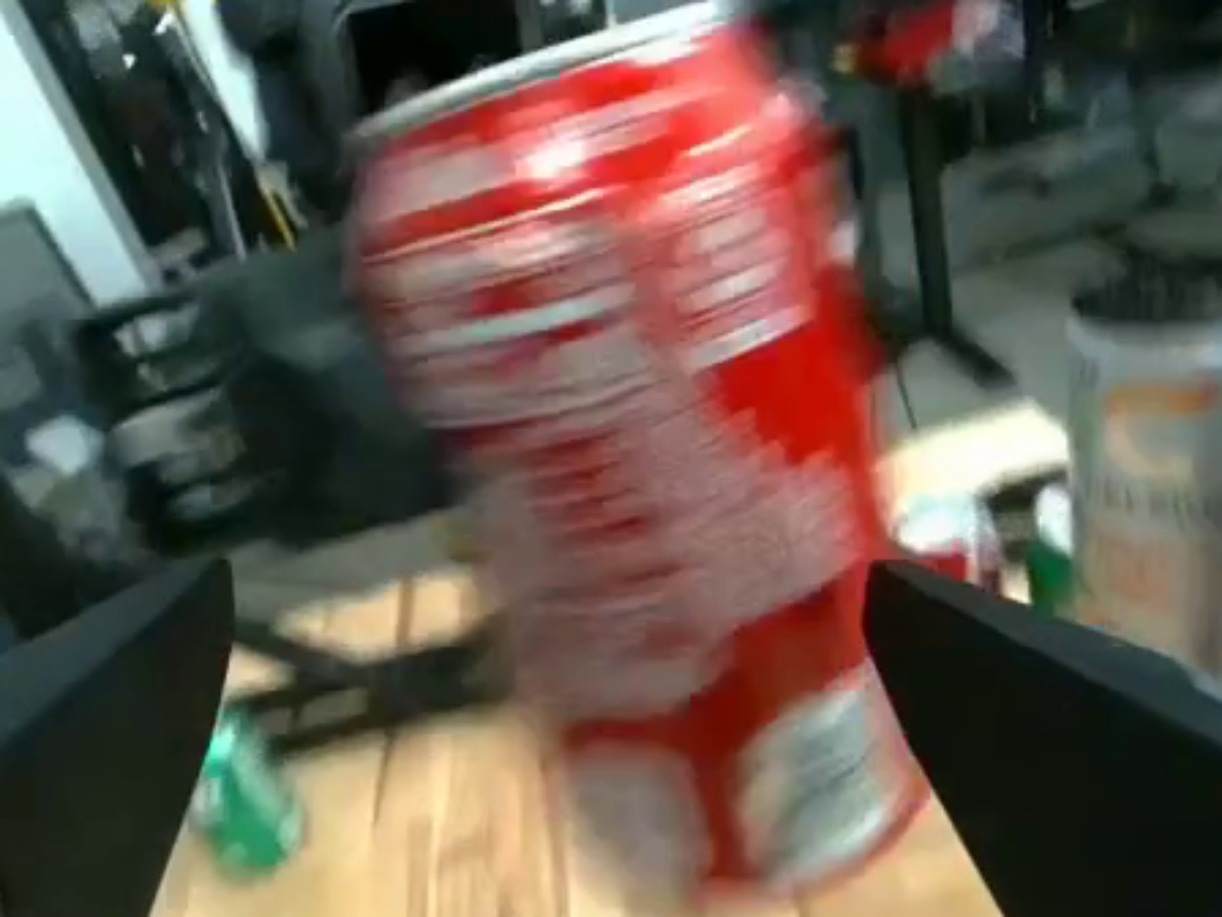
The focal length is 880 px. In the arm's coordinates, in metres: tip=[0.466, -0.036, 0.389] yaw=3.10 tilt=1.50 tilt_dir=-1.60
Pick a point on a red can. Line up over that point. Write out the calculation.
Red can: pixel (615, 312)
Spot straight below the gripper: (624, 742)
Gap right in the image: about 0.015 m
Gap up in the image: about 0.012 m
Image right, in the arm's axes = (cos(yaw), sin(yaw)) = (cos(3.10), sin(3.10)) = (-0.999, 0.042)
Image up, in the arm's axes = (-sin(yaw), cos(yaw)) = (-0.042, -0.999)
Move = gap right * image right + gap up * image up = 0.015 * (-0.999, 0.042) + 0.012 * (-0.042, -0.999) = (-0.015, -0.011) m
New position = tip + move = (0.466, -0.036) + (-0.015, -0.011) = (0.451, -0.047) m
Distance to move = sqrt((-0.015)^2 + (-0.011)^2) = 0.019 m
Lined up already (within 0.02 m)? 0.019 < 0.02, so yes
